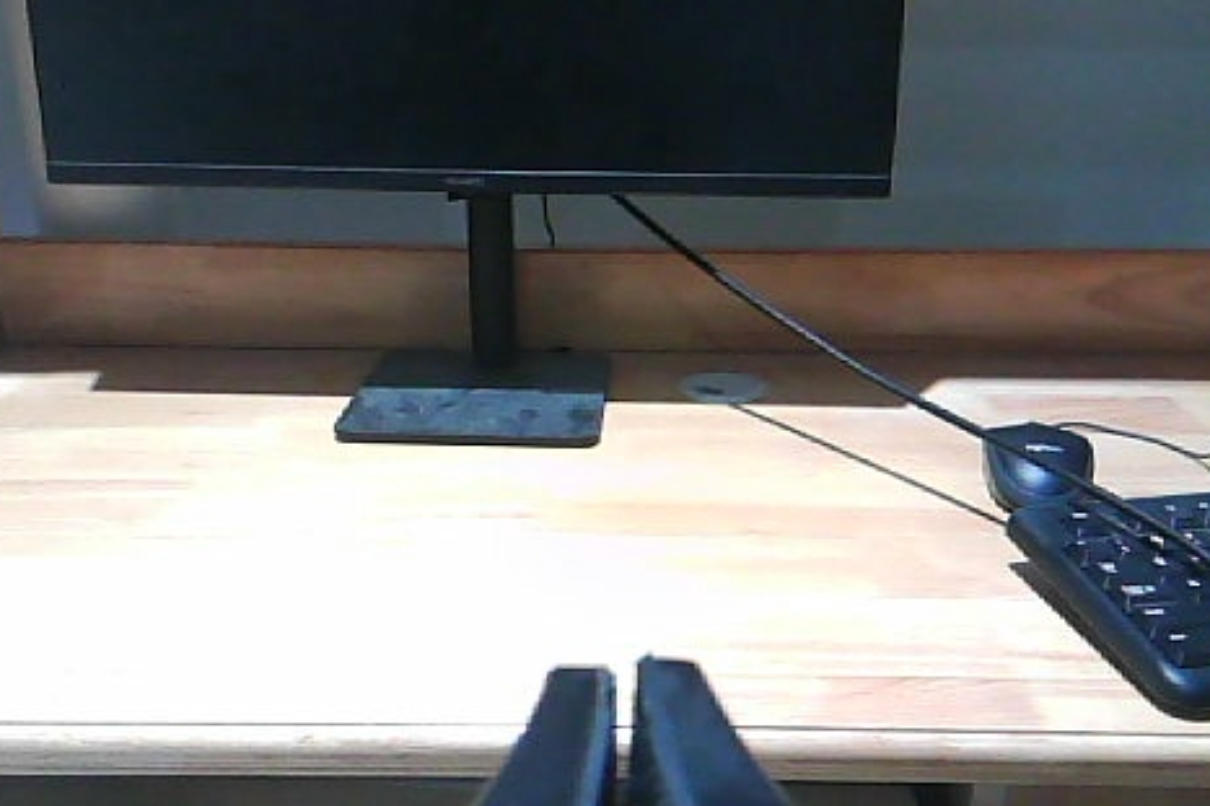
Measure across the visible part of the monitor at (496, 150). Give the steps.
Real size ≈ 52.8 cm
Opposite edges: (47, 150), (892, 150)
Apparent size = 892 - 47 = 845 px
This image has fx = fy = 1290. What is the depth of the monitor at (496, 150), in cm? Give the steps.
Depth = focal length × real size / apparent size = 1290 × 52.8 / 845 = 80.6 cm
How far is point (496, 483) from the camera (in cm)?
76.4
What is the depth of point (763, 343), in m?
1.001
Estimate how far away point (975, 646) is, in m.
0.599
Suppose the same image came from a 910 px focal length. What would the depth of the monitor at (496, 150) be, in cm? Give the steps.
Depth = focal length × real size / apparent size = 910 × 52.8 / 845 = 56.9 cm
